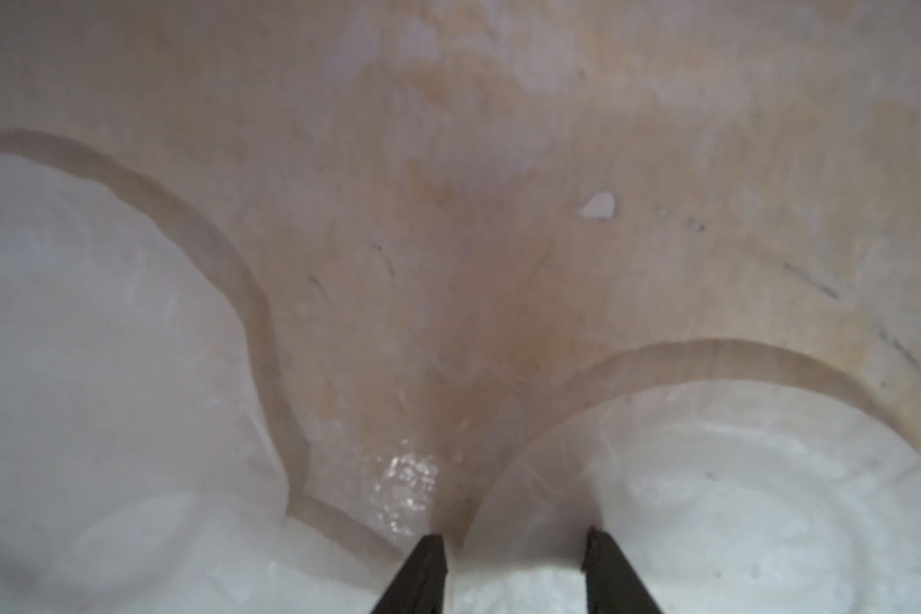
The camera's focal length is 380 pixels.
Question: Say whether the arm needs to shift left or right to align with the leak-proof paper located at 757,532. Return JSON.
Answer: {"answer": "right"}

